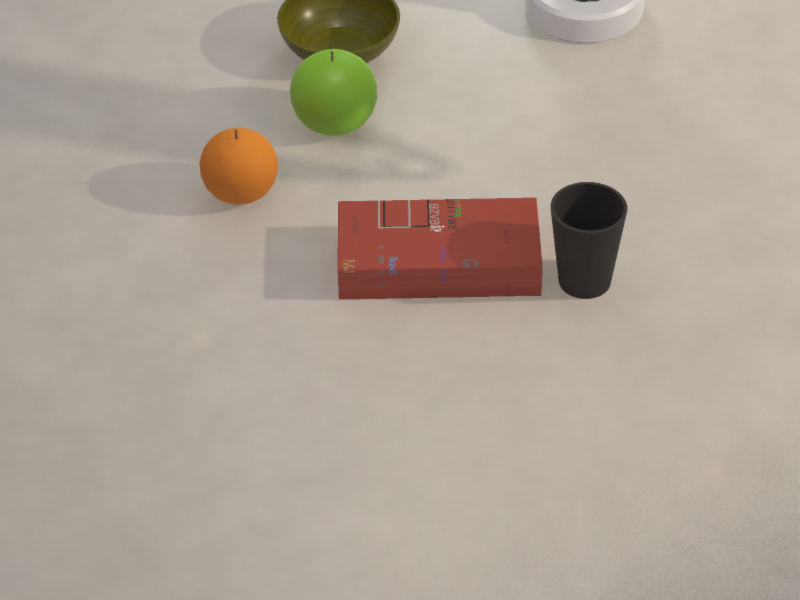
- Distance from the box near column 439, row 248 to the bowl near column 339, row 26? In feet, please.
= 1.2
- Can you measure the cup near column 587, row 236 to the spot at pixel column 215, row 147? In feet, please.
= 1.2
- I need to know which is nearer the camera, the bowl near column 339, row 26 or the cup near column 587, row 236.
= cup
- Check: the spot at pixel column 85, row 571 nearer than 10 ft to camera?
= Yes
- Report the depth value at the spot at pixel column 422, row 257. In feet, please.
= 6.8
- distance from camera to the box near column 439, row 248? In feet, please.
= 6.8
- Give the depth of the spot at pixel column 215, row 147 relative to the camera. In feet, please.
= 7.0
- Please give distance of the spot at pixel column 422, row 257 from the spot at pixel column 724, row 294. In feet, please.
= 0.9
